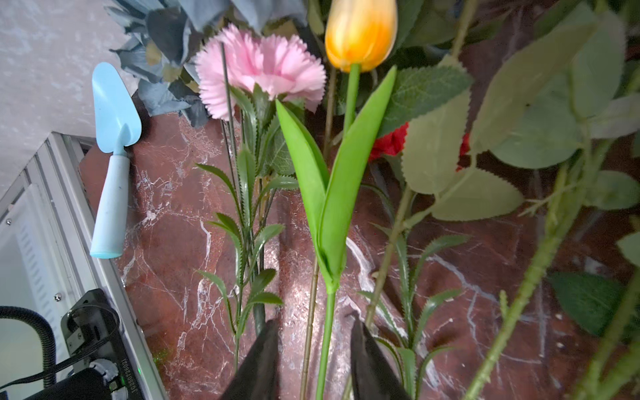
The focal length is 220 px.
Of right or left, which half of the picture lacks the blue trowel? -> right
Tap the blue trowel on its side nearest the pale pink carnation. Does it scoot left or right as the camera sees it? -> left
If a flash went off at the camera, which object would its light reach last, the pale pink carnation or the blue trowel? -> the blue trowel
